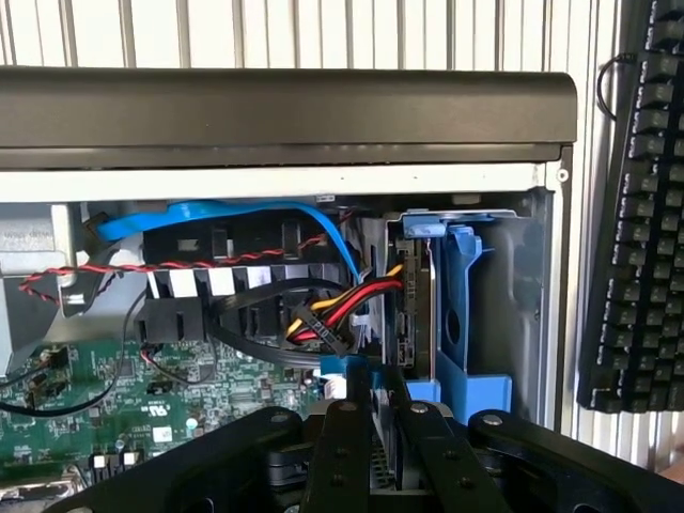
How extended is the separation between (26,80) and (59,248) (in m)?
0.059

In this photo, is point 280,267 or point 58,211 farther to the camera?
point 280,267

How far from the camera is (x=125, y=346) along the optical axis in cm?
30.4

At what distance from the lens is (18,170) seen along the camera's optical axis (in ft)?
0.480

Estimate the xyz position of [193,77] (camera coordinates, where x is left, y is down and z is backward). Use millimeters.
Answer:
(53, -66, -151)

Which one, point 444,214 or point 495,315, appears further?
point 495,315

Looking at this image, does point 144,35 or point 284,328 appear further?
point 144,35

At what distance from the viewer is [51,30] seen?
0.293 meters

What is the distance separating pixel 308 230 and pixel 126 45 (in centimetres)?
20.9

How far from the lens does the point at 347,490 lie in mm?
72

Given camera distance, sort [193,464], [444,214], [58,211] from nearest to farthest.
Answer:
[193,464], [58,211], [444,214]

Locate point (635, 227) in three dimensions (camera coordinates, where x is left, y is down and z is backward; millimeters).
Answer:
(-226, -26, -319)

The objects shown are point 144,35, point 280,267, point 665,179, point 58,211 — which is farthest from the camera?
point 665,179

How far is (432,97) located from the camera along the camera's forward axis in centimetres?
15.8

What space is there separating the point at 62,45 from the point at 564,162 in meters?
0.334

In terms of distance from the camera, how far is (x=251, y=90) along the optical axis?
15.1cm

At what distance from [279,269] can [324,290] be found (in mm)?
27

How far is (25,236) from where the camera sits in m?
0.212

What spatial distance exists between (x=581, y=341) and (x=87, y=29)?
0.465 m

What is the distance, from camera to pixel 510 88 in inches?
6.40

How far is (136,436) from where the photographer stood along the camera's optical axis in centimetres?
31.2

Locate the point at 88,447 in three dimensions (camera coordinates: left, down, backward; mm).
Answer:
(188, 139, -309)

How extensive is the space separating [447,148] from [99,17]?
0.925 ft
